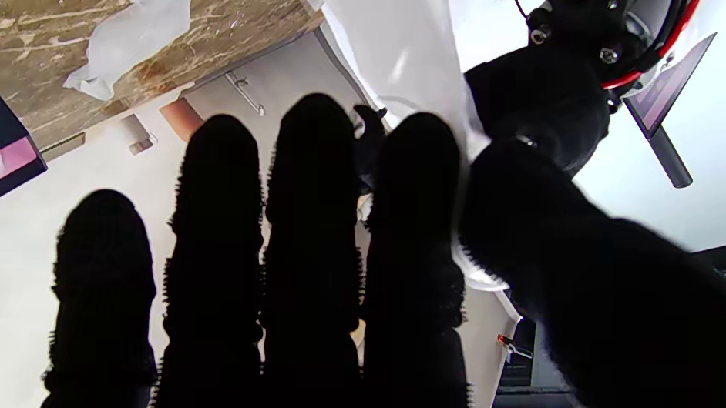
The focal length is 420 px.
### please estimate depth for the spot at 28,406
52.0cm or so.

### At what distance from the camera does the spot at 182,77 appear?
The spot at 182,77 sits about 69.3cm away.

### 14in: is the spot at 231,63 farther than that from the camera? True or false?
true

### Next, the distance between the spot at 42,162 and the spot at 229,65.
That's roughly 52.5cm.

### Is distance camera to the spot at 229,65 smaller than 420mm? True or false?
false

